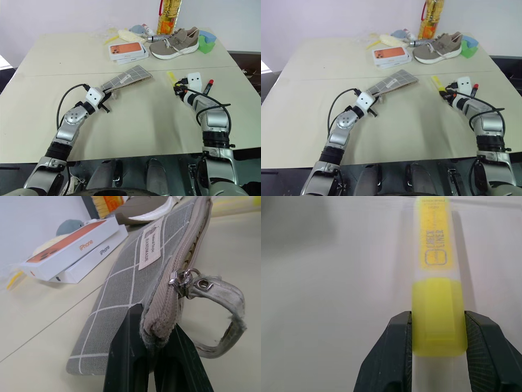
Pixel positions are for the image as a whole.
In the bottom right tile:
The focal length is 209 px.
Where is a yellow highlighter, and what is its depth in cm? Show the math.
Position in the image: (435, 266)
Endpoints: (415, 276), (460, 276)
Apparent size = 460 − 415 = 45 px
Physical size ≈ 2.2 cm
Distance from the camera = focal length × physical size ÷ apparent size = 209 × 2.2 ÷ 45 = 10.2 cm
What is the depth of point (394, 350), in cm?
6.6
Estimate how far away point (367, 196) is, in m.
0.182
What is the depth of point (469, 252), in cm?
14.2
